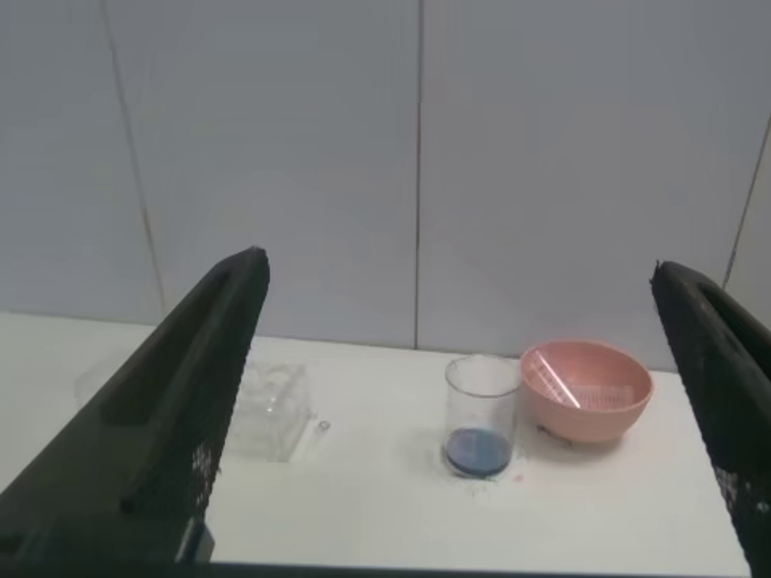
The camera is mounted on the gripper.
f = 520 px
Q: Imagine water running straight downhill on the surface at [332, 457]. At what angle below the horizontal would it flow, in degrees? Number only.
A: 0
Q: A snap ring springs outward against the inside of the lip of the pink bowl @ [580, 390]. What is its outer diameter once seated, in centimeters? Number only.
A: 14.4
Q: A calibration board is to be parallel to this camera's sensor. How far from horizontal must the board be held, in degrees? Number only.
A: 66
